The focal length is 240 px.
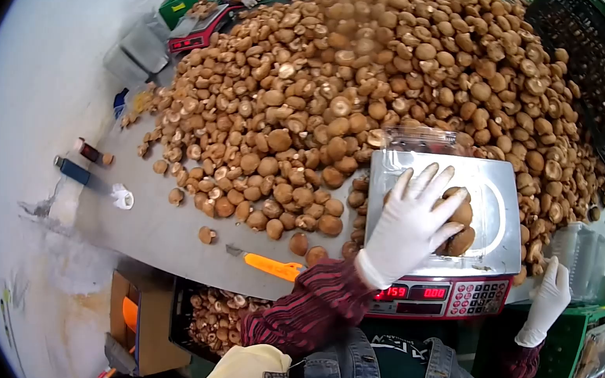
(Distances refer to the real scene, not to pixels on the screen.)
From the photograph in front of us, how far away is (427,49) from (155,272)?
5.676 feet

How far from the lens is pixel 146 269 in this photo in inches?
50.06

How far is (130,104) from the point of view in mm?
862

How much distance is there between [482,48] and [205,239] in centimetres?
79.3

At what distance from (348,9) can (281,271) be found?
0.612m

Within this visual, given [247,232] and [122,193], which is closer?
[247,232]

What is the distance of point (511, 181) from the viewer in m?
0.326

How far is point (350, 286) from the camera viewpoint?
10.46 inches

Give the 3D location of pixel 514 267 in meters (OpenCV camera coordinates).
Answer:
(0.360, 0.140, 0.276)

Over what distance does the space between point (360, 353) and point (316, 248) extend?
243 mm

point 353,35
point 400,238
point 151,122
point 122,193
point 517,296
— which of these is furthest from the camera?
point 151,122

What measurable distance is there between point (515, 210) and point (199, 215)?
72.3 cm

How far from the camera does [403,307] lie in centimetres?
36.6

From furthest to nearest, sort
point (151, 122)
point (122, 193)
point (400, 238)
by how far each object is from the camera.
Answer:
point (151, 122)
point (122, 193)
point (400, 238)

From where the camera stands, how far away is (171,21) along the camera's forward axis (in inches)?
46.99

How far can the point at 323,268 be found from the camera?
0.293 metres

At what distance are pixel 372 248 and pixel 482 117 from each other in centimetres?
38.6

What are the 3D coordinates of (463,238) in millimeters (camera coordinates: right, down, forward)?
(233, 75, 289)

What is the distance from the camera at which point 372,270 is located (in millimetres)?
257

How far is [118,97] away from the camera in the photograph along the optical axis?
0.947 m

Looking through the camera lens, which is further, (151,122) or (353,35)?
(151,122)

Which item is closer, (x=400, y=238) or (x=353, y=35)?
(x=400, y=238)

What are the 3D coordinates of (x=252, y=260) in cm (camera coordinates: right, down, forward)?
(-10.8, 15.0, 48.9)
